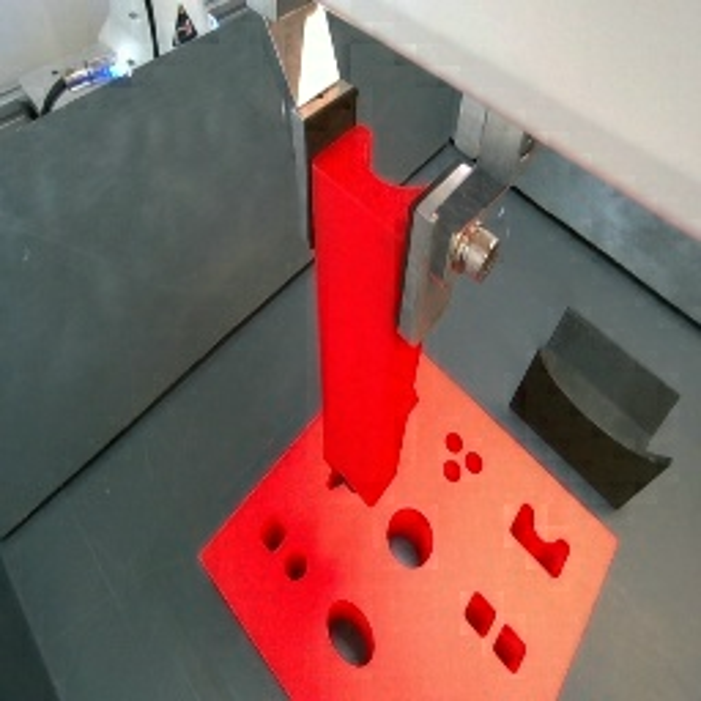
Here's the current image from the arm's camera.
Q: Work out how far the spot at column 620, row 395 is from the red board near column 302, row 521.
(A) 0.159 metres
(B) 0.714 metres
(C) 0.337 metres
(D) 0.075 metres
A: C
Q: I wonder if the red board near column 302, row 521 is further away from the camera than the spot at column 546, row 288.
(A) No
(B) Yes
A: A
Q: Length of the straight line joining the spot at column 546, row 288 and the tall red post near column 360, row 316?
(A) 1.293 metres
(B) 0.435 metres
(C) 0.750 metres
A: B
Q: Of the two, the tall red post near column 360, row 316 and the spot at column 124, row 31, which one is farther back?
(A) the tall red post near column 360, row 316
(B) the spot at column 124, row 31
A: B
